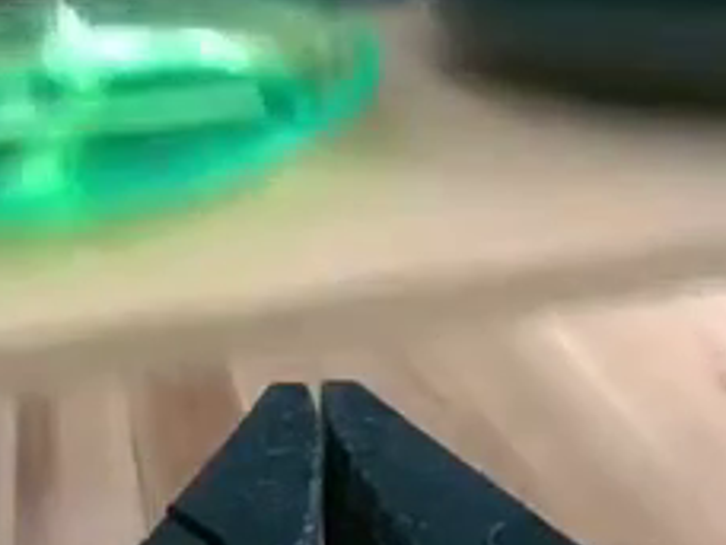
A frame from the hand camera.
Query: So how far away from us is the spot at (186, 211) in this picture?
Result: 218 millimeters
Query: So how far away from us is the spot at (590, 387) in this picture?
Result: 421 millimeters
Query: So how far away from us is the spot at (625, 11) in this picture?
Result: 231 millimeters
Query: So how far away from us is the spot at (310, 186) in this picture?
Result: 229 millimeters
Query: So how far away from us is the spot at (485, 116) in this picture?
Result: 262 millimeters
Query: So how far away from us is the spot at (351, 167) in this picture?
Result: 237 millimeters
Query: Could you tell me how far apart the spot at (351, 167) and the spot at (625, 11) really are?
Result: 67 millimeters
